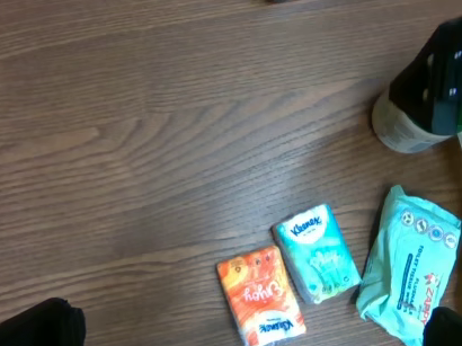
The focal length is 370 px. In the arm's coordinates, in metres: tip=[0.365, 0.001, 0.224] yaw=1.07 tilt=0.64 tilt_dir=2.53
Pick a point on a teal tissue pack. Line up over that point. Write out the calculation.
Teal tissue pack: at (309, 236)
Where the gripper would land: (229, 278)
Gap right in the image ≈ 0.065 m
Gap up in the image ≈ 0.036 m
Image right, in the arm's axes = (cos(yaw), sin(yaw)) = (cos(1.07), sin(1.07)) = (0.480, 0.877)
Image up, in the arm's axes = (-sin(yaw), cos(yaw)) = (-0.877, 0.480)
Move = gap right * image right + gap up * image up = 0.065 * (0.480, 0.877) + 0.036 * (-0.877, 0.480) = (0.000, 0.074) m
Target = tip + move = (0.365, 0.001) + (0.000, 0.074) = (0.365, 0.075) m
Distance to move = sqrt(0.000^2 + 0.074^2) = 0.074 m
Lined up to begin with (within 0.02 m)? 0.074 >= 0.02, so no
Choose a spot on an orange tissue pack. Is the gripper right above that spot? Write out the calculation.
Orange tissue pack: at (254, 276)
Where the gripper would land: (229, 278)
Gap right in the image ≈ 0.019 m
Gap up in the image ≈ 0.003 m
Image right, in the arm's axes = (cos(yaw), sin(yaw)) = (cos(1.07), sin(1.07)) = (0.480, 0.877)
Image up, in the arm's axes = (-sin(yaw), cos(yaw)) = (-0.877, 0.480)
Move = gap right * image right + gap up * image up = 0.019 * (0.480, 0.877) + 0.003 * (-0.877, 0.480) = (0.006, 0.018) m
Target = tip + move = (0.365, 0.001) + (0.006, 0.018) = (0.371, 0.019) m
Distance to move = sqrt(0.006^2 + 0.018^2) = 0.019 m
Lined up (within 0.02 m)? 0.019 < 0.02, so yes
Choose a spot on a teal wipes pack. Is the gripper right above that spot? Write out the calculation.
Teal wipes pack: at (411, 258)
Where the gripper would land: (229, 278)
Gap right in the image ≈ 0.157 m
Gap up in the image ≈ 0.017 m
Image right, in the arm's axes = (cos(yaw), sin(yaw)) = (cos(1.07), sin(1.07)) = (0.480, 0.877)
Image up, in the arm's axes = (-sin(yaw), cos(yaw)) = (-0.877, 0.480)
Move = gap right * image right + gap up * image up = 0.157 * (0.480, 0.877) + 0.017 * (-0.877, 0.480) = (0.060, 0.146) m
Target = tip + move = (0.365, 0.001) + (0.060, 0.146) = (0.425, 0.147) m
Distance to move = sqrt(0.060^2 + 0.146^2) = 0.158 m
Lined up (within 0.02 m)? 0.158 >= 0.02, so no
